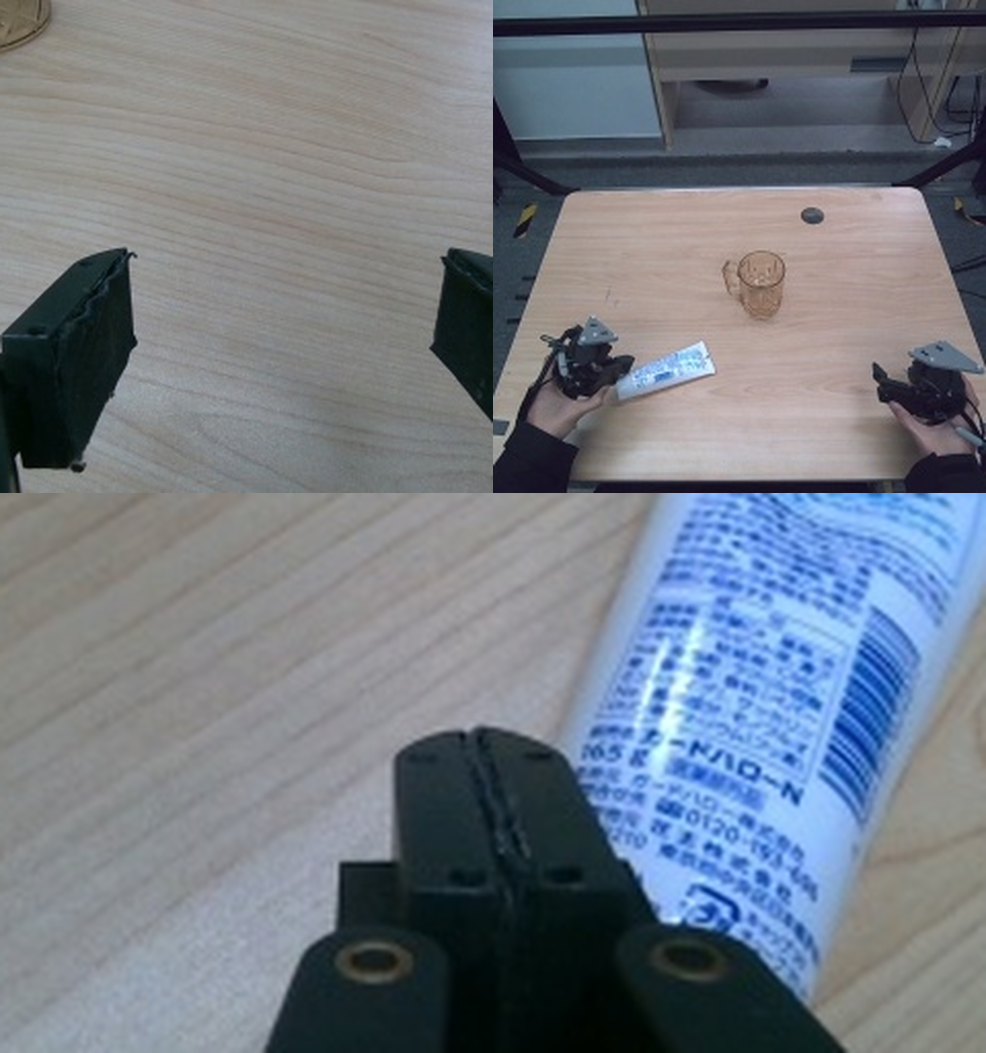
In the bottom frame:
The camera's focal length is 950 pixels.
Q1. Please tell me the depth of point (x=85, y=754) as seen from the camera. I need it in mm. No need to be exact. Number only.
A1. 139

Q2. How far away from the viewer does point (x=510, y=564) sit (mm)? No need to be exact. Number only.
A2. 161

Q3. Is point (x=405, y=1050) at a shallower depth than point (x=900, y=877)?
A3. Yes

